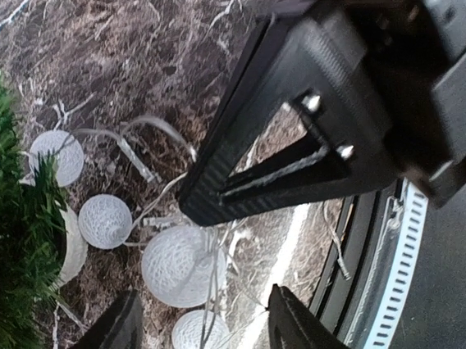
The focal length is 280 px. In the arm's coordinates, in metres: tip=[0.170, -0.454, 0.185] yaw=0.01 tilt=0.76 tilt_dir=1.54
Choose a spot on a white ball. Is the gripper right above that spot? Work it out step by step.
White ball: pixel (177, 260)
Where the gripper would land: (201, 283)
Offset right in the image ≈ -0.013 m
Offset up in the image ≈ 0.014 m
Image right, in the arm's axes = (cos(yaw), sin(yaw)) = (cos(0.01), sin(0.01)) = (1.000, 0.010)
Image up, in the arm's axes = (-sin(yaw), cos(yaw)) = (-0.010, 1.000)
Move = offset right × image right + offset up × image up = -0.013 × (1.000, 0.010) + 0.014 × (-0.010, 1.000) = (-0.013, 0.014) m
New position = tip + move = (0.170, -0.454) + (-0.013, 0.014) = (0.157, -0.440) m
Distance to move = √((-0.013)² + 0.014²) = 0.019 m
Lined up (within 0.02 m)? 0.019 < 0.02, so yes
